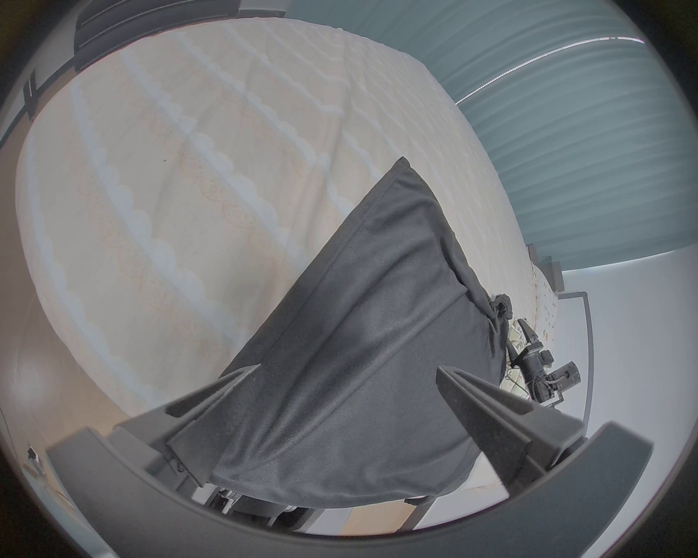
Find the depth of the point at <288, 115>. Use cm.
15.2

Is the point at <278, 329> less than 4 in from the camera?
No.

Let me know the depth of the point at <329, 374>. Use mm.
140

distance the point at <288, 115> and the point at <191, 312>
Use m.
0.201

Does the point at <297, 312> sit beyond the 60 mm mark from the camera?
Yes.

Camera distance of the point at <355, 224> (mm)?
178

